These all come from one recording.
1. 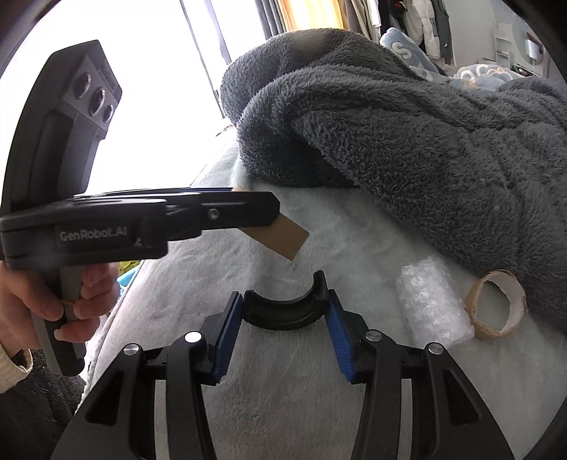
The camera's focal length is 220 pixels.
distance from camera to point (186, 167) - 152.2 cm
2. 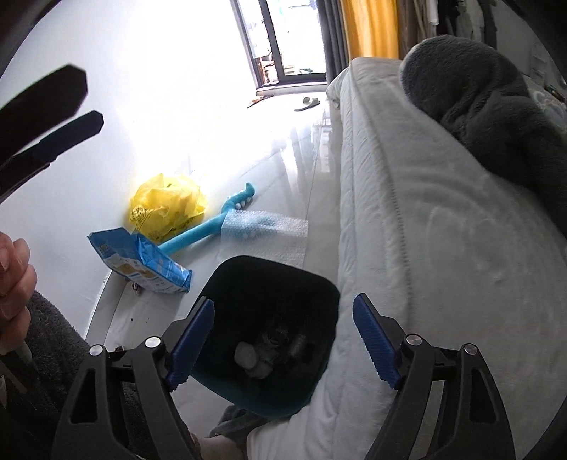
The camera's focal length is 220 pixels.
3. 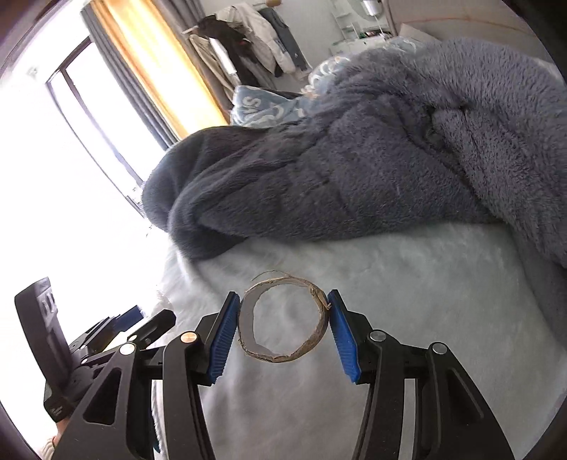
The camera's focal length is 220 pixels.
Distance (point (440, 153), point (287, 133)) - 22.5 cm
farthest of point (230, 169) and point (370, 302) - Point (230, 169)
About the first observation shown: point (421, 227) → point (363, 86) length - 10.8 cm
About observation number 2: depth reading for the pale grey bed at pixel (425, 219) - 15.3 cm
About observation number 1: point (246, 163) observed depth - 22.2 cm
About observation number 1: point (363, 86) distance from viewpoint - 11.7 cm
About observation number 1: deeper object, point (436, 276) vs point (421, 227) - Point (421, 227)
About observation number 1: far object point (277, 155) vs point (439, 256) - Point (277, 155)
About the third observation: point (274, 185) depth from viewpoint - 26.4 cm
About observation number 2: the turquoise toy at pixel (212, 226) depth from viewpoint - 76.1 cm
